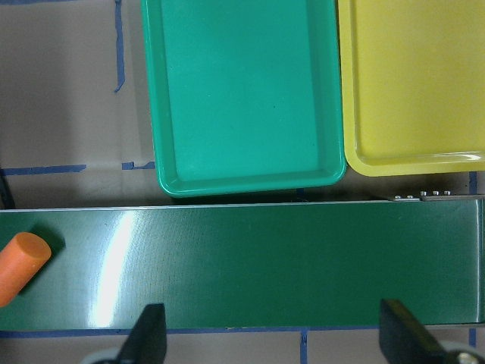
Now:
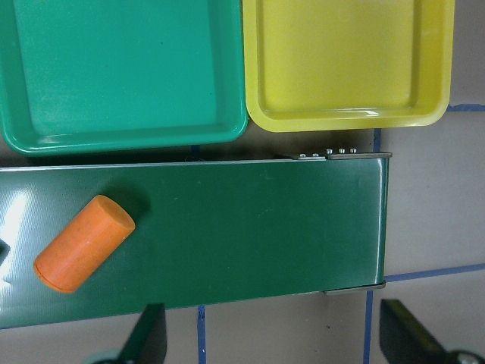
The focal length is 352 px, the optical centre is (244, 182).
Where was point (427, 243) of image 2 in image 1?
out of view
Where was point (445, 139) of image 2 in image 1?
out of view
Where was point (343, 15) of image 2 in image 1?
[433, 71]
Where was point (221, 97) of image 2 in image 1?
[323, 147]
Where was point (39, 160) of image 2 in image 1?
[180, 200]
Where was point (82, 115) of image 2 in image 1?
[212, 165]
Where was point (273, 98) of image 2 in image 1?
[369, 147]
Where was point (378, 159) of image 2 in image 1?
[474, 200]
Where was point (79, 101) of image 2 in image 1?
[210, 154]
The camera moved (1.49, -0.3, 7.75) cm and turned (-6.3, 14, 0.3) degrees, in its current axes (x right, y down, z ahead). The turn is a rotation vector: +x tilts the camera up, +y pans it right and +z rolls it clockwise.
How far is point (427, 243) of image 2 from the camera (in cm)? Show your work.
Same point in image 1: out of view, so can't triangulate
Estimated depth ≈ 50.4 cm
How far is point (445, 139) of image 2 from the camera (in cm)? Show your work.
Same point in image 1: out of view, so can't triangulate
Estimated depth ≈ 48.3 cm
